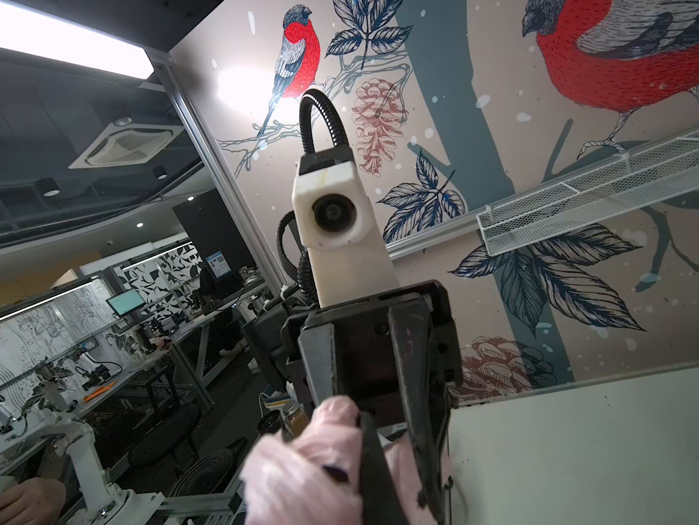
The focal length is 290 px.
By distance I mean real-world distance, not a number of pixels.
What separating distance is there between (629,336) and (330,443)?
2.519 ft

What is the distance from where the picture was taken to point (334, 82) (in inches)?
23.20

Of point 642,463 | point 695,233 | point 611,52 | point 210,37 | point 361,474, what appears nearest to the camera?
point 361,474

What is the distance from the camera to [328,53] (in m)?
0.575

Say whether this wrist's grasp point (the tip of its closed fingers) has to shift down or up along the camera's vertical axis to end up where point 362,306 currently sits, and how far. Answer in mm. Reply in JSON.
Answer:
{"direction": "up", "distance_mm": 27}

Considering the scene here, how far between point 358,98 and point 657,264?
0.633 m

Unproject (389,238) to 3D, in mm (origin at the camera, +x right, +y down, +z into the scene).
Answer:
(92, -50, 662)

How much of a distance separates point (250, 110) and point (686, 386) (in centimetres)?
94.5

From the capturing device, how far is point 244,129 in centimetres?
66.2

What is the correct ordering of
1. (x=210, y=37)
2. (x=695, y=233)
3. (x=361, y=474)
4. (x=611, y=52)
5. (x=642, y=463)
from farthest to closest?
(x=210, y=37), (x=695, y=233), (x=611, y=52), (x=642, y=463), (x=361, y=474)

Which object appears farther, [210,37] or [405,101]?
[210,37]

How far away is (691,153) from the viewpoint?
1.409 ft

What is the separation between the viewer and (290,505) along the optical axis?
6.2cm

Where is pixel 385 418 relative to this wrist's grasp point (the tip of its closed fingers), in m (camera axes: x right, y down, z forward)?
(0.019, 0.032, 0.071)

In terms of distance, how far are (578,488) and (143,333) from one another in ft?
10.997

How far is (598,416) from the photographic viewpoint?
51.4cm

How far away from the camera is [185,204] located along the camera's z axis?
0.798m

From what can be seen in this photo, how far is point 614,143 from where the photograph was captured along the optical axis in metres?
0.499

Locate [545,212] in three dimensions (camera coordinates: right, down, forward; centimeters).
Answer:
(34.5, -8.1, 51.3)

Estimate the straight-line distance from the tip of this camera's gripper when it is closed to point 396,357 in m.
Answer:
0.046

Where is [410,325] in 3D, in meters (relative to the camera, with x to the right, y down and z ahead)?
(0.031, 0.029, 0.146)

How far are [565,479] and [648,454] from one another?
12.2 centimetres

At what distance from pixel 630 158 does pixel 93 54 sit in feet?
2.892

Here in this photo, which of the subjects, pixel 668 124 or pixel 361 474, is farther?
pixel 668 124

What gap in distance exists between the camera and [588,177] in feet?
1.592

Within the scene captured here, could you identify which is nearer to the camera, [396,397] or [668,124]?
[396,397]

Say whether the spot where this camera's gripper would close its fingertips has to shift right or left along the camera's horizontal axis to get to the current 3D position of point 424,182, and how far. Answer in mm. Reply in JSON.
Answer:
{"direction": "right", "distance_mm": 154}
